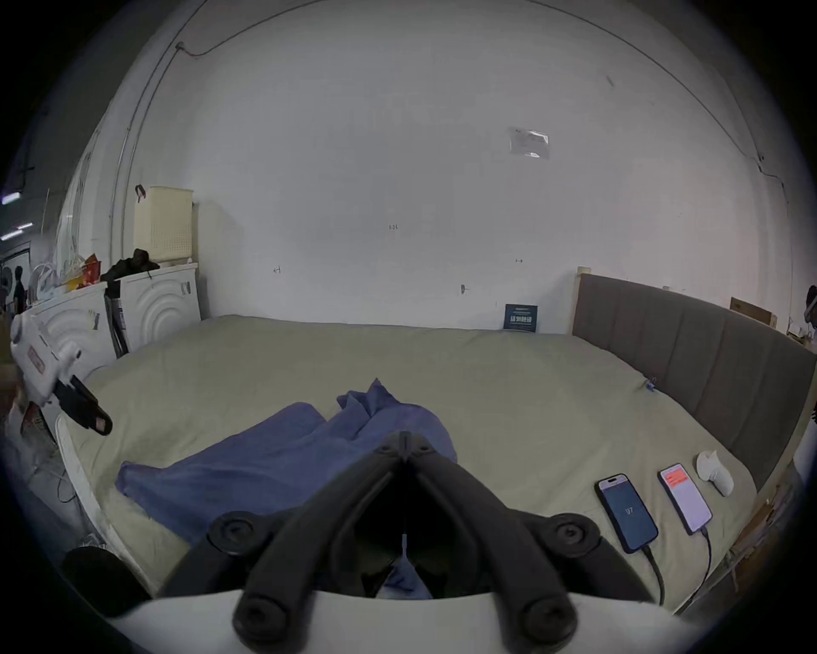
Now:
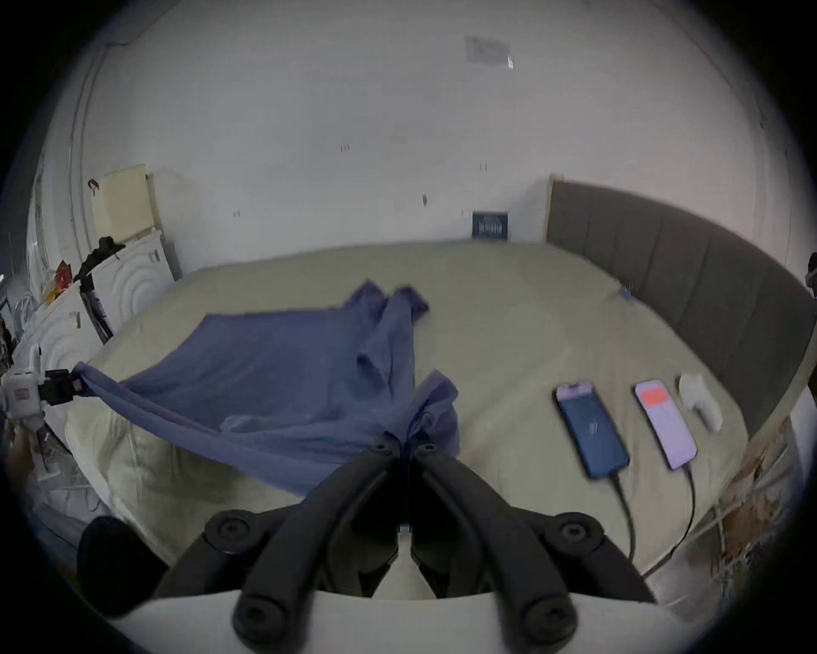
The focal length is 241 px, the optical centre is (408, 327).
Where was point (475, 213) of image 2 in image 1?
[508, 305]
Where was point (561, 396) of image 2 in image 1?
[602, 488]
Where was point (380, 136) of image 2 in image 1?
[427, 221]
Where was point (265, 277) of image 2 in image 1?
[301, 343]
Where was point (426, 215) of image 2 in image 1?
[462, 304]
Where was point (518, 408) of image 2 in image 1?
[568, 501]
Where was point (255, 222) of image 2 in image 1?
[293, 282]
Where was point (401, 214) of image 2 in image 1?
[438, 300]
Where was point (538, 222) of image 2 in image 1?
[564, 314]
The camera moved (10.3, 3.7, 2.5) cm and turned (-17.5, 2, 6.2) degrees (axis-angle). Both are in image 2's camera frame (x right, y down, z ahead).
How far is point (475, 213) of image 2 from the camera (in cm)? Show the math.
In image 1: (508, 305)
Lens distortion: too large to triangulate
Depth by eye ~ 101.5 cm
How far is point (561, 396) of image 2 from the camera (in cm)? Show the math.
In image 1: (602, 488)
Lens distortion: too large to triangulate
Depth by eye ~ 28.8 cm
